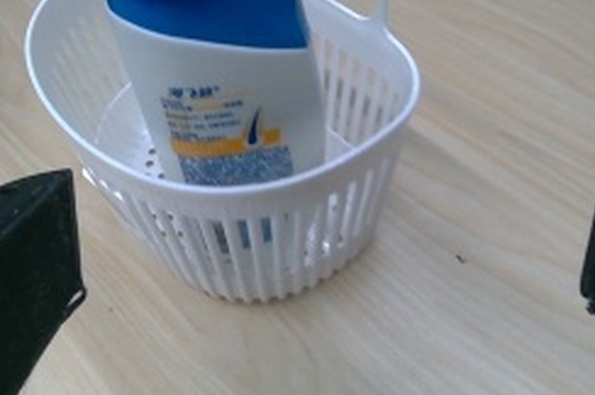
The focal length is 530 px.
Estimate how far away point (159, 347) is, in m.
0.23
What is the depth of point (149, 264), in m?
0.26
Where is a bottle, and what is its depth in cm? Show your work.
Position in the image: (215, 52)
Edge pixels: (124, 59), (304, 7)
Size in the image = sqrt((304 - 124)^2 + (59 - 7)^2) = 187 px
Physical size: about 5.4 cm
Depth = focal length * physical size / size in the image = 530 * 5.4 / 187 = 15.3 cm
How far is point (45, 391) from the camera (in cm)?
22.1
